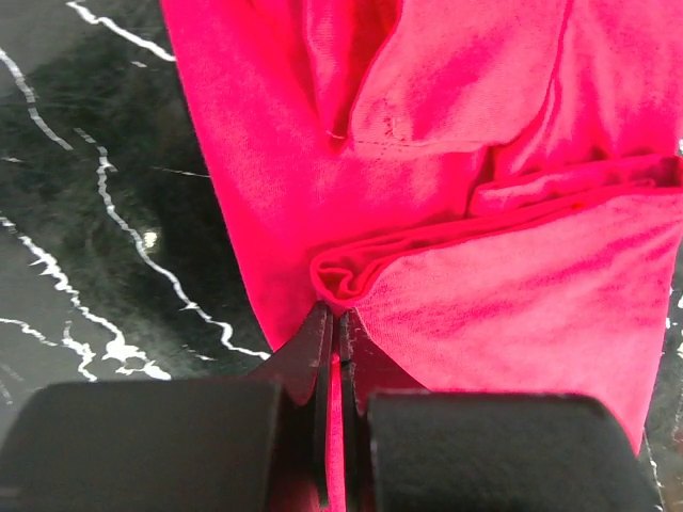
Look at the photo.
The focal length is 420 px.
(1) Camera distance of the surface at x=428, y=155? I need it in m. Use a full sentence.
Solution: The surface at x=428, y=155 is at a depth of 0.145 m.
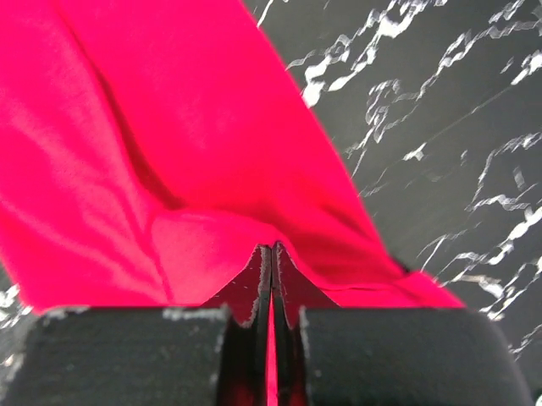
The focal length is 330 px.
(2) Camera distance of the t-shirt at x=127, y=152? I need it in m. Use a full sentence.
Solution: The t-shirt at x=127, y=152 is at a depth of 0.186 m.
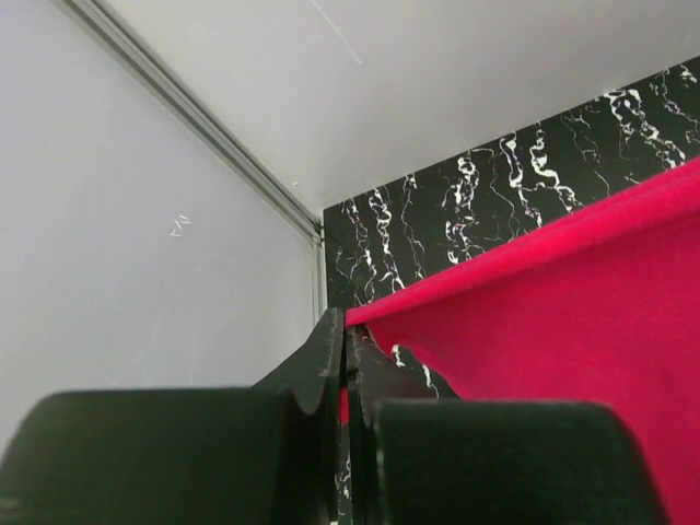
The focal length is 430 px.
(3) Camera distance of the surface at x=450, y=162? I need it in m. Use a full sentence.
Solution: The surface at x=450, y=162 is at a depth of 0.718 m.
